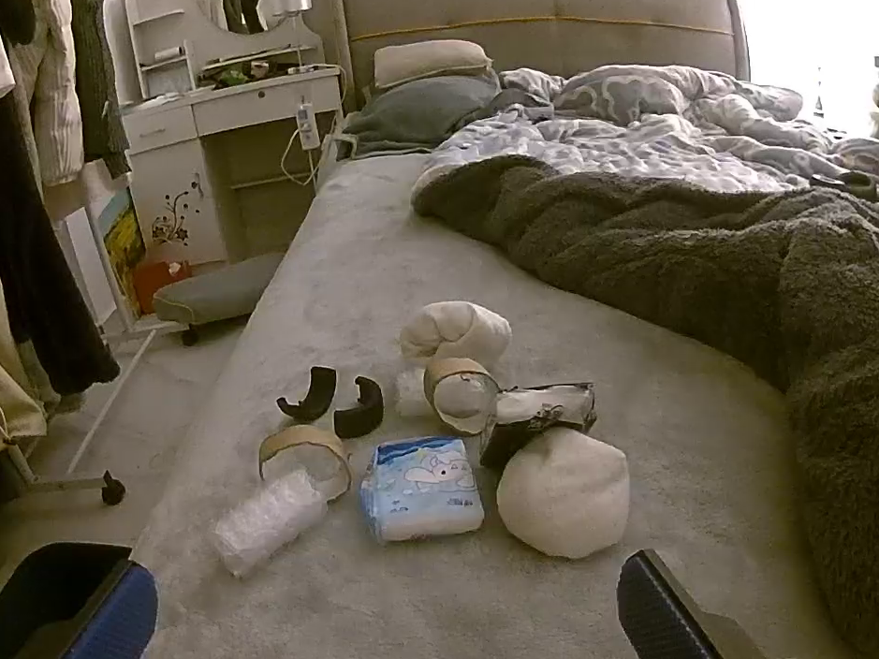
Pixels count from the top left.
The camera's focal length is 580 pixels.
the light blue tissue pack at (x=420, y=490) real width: 6.2cm
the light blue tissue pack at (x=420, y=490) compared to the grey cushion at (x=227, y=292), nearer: The light blue tissue pack
